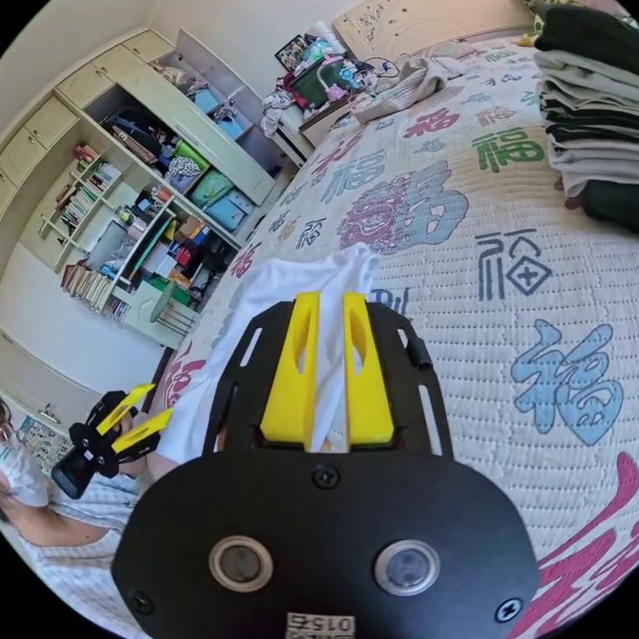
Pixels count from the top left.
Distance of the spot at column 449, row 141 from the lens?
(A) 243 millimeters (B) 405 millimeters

A

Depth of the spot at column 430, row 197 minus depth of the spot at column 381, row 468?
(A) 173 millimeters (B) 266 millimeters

A

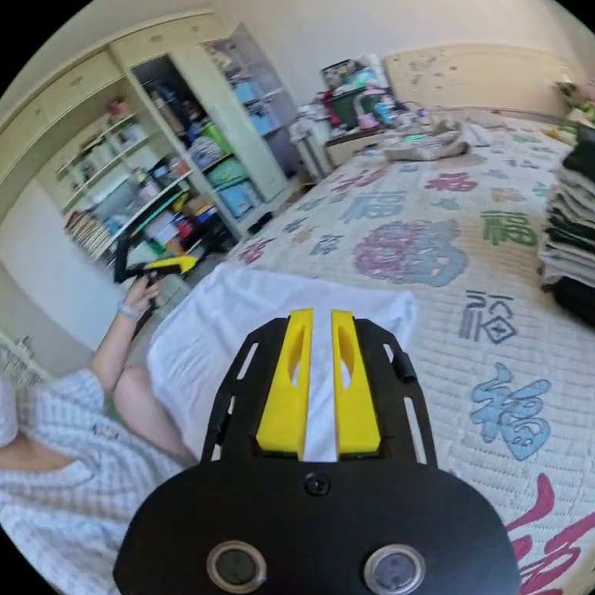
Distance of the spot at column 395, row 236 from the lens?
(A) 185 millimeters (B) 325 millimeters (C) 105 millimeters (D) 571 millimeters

B

